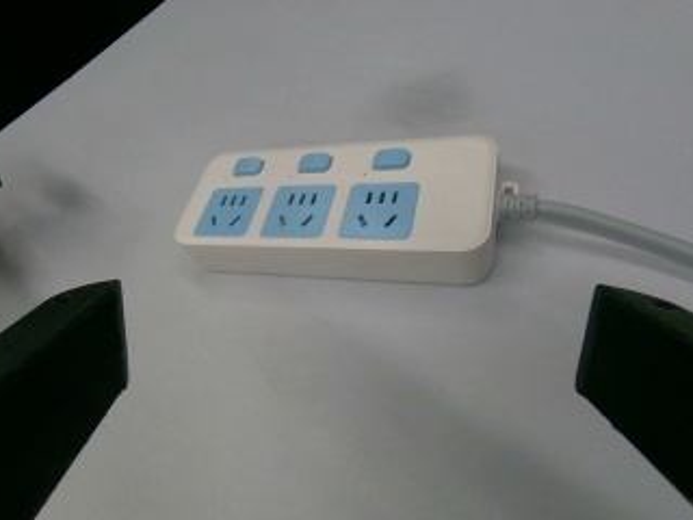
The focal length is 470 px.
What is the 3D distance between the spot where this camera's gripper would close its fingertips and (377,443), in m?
0.106

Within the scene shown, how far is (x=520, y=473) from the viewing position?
6.86 inches

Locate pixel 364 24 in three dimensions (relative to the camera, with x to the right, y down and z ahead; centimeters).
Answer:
(1.4, -18.8, 37.9)

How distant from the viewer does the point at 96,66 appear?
497mm

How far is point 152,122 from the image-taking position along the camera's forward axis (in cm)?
39.0

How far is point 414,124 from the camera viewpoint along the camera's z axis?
0.295m

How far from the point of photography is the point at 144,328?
26.1 centimetres

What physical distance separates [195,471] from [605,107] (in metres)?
0.274

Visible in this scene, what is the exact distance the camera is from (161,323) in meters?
0.259

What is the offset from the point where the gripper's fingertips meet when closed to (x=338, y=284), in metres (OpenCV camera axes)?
(-0.003, 0.006, 0.129)

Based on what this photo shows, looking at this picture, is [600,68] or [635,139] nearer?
[635,139]

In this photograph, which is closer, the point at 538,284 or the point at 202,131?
the point at 538,284

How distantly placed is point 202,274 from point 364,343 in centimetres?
11.2

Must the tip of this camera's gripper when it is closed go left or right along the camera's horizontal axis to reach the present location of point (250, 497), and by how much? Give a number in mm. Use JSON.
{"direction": "left", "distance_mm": 39}

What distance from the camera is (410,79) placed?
322 millimetres

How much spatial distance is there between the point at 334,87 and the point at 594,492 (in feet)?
0.931

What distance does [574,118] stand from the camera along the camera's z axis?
0.262 meters

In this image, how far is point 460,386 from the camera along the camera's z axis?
0.648 feet

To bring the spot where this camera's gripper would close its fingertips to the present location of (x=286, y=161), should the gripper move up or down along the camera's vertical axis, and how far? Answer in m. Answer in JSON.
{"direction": "up", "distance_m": 0.062}

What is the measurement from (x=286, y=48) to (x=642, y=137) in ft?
0.896

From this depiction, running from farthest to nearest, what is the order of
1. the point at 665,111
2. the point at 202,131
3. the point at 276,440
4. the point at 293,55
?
the point at 293,55
the point at 202,131
the point at 665,111
the point at 276,440

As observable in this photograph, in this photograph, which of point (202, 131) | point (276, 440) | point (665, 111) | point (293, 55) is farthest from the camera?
point (293, 55)

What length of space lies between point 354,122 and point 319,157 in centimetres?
7.1

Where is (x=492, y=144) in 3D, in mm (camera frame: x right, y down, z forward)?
(68, -55, 230)

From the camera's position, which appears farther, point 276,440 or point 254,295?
point 254,295

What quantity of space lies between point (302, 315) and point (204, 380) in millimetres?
59

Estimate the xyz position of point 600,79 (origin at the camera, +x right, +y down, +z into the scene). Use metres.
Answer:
(0.140, -0.100, 0.273)
